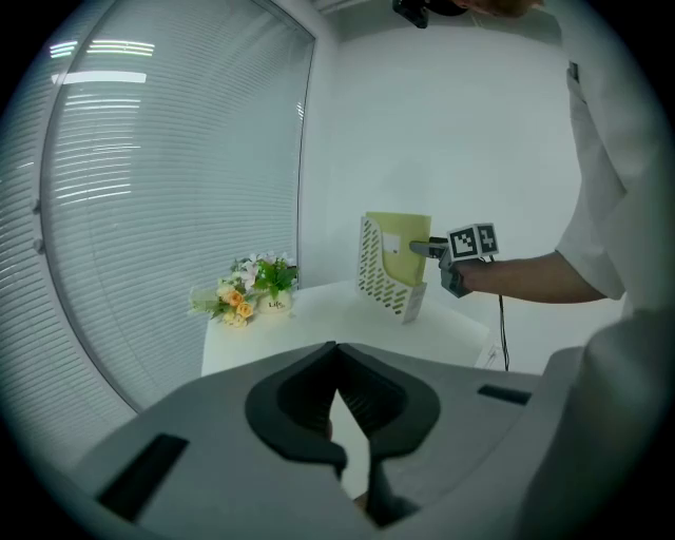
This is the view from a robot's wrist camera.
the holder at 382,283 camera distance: 539 mm
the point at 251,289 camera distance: 388 mm
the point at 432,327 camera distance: 451 mm
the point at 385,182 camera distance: 876 mm
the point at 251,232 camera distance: 698 mm
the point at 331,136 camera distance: 949 mm
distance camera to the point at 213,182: 485 mm
